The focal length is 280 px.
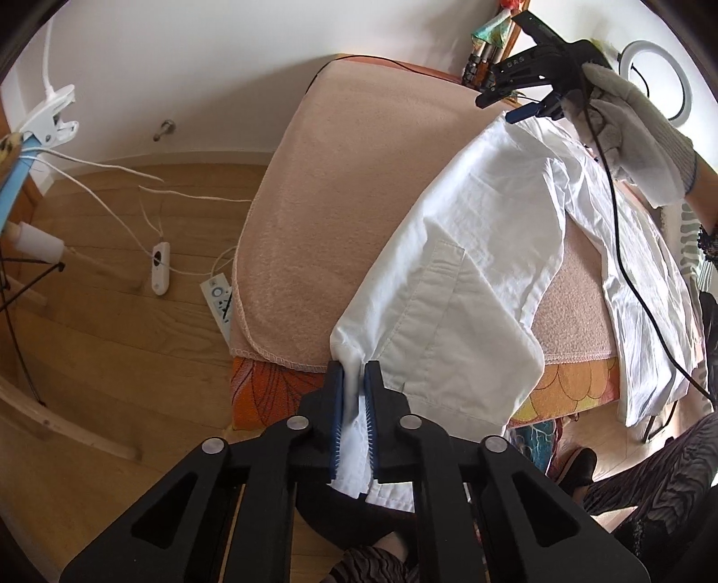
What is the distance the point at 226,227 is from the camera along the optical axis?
54.0 cm

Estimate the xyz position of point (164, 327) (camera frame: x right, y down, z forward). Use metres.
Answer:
(-0.356, 0.056, 0.428)

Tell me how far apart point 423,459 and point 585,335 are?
178 mm

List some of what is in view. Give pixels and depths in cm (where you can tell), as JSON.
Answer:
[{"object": "white shirt", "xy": [471, 269], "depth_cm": 14.3}, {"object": "ring light", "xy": [655, 81]}, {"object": "bed", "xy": [359, 189], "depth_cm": 17.9}]

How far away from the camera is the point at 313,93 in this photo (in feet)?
0.84

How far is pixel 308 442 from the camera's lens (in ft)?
0.24

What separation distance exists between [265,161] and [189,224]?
0.26 metres

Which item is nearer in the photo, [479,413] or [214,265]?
[479,413]

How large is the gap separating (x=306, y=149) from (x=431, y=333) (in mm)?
168

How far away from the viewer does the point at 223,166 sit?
2.056 feet

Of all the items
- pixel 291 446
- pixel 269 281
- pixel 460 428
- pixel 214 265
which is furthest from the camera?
pixel 214 265

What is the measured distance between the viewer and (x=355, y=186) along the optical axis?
0.18 metres

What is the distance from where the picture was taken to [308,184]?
176mm

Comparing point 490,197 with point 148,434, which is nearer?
point 490,197

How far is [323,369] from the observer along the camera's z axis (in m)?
0.12

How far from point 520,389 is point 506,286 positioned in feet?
0.22

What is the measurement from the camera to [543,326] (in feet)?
0.48

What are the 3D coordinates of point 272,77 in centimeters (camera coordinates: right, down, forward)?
(-18.0, -48.3, 44.5)
